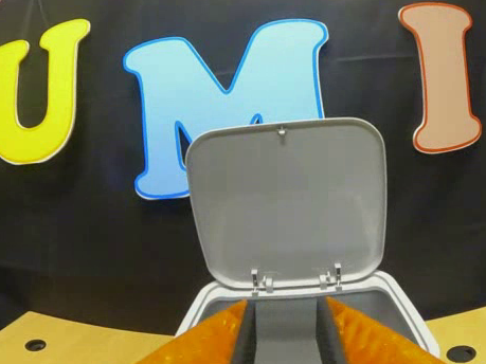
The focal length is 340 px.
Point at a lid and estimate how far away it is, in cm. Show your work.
Position in the image: (284, 177)
Opposite edges: (192, 212), (386, 196)
Size in pixels = sqrt((386 - 192)^2 + (212 - 196)^2) = 195 px
True size: about 18.9 cm
Distance = focal length * true size / size in pixels = 340 * 18.9 / 195 = 33.0 cm
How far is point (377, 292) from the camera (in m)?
0.32
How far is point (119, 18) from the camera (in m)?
0.52
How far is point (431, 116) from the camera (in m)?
0.52
